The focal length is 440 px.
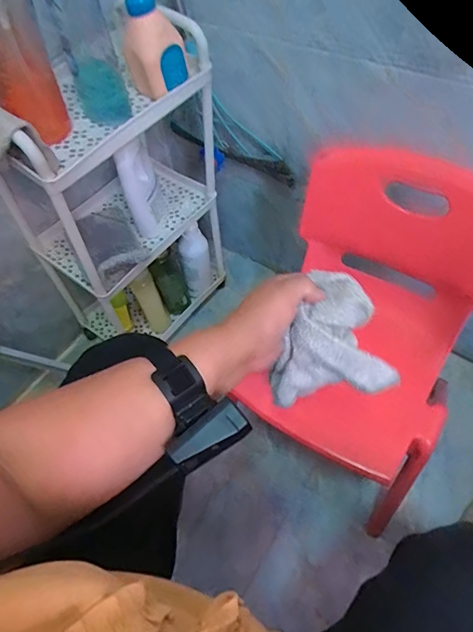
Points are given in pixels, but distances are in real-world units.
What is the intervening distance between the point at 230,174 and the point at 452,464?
2.343 feet

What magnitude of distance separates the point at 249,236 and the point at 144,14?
21.29 inches

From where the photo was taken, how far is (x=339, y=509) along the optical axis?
0.79 metres

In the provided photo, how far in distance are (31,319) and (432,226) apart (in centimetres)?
71.8

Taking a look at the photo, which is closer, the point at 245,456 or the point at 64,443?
the point at 64,443

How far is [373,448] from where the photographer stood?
0.61m

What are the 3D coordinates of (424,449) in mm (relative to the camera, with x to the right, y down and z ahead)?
(252, 178, 601)

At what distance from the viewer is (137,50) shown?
1.799ft

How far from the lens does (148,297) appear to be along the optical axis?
0.92 metres

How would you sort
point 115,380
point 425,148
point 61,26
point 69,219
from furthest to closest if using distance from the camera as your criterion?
point 425,148
point 69,219
point 61,26
point 115,380

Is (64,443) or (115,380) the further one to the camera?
(115,380)

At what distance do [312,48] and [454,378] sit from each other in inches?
27.47

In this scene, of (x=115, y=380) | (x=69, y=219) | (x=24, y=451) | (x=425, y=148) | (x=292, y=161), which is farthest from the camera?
(x=292, y=161)

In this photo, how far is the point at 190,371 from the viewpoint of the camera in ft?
1.22

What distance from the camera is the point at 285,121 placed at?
0.76 metres

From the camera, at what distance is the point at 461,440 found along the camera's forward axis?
875 mm

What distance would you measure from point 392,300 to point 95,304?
655 mm

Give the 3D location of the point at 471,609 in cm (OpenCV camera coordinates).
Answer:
(18.0, 22.5, 35.0)

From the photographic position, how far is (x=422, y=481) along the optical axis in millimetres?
831

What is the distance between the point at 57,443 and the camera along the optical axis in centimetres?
32.9

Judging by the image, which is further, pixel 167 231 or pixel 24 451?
pixel 167 231

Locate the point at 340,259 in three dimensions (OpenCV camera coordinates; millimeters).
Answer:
(166, -91, 700)

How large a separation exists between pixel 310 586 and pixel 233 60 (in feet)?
2.92
